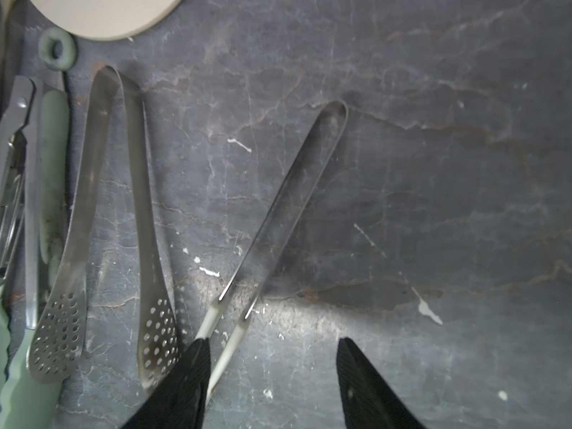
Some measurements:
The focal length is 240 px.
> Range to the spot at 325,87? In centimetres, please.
The camera is 13.0 cm from the spot at 325,87.
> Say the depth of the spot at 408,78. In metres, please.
I'd estimate 0.126 m.
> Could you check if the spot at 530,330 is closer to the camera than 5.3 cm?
No.
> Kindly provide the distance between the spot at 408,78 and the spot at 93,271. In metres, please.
My estimate is 0.219 m.
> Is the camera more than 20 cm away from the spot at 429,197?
No.
